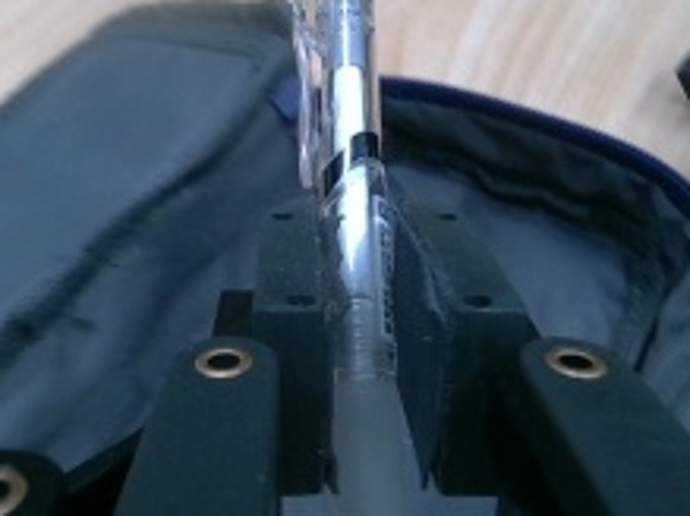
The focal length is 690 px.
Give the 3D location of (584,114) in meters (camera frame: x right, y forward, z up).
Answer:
(0.086, 0.251, 0.052)

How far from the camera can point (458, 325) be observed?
0.246 feet

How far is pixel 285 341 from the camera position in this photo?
76mm

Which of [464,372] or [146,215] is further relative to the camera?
[146,215]

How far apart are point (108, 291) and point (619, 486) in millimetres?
130

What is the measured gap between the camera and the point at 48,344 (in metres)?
0.151

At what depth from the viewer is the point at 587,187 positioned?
191mm

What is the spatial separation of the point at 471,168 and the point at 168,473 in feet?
0.566

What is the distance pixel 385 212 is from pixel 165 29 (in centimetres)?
15.3

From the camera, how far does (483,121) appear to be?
191 mm

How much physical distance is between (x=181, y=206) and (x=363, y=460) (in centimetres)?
10.4

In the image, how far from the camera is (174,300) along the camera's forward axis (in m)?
0.176

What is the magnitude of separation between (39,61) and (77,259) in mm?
135

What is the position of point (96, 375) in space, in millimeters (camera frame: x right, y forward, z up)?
(-59, 159, -28)

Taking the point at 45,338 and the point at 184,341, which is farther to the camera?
the point at 184,341

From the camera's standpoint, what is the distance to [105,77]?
0.691ft

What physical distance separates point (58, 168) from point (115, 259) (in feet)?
0.142

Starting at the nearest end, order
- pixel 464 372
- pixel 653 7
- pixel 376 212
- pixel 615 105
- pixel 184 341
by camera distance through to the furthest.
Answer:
pixel 464 372 < pixel 376 212 < pixel 184 341 < pixel 615 105 < pixel 653 7

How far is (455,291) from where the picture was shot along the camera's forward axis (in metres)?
0.078

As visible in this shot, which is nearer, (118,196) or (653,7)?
(118,196)

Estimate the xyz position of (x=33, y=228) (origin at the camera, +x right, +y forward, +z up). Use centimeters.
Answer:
(-8.1, 17.1, 0.8)

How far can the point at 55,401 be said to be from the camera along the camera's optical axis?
152 mm

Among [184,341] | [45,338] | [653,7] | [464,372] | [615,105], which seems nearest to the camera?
[464,372]
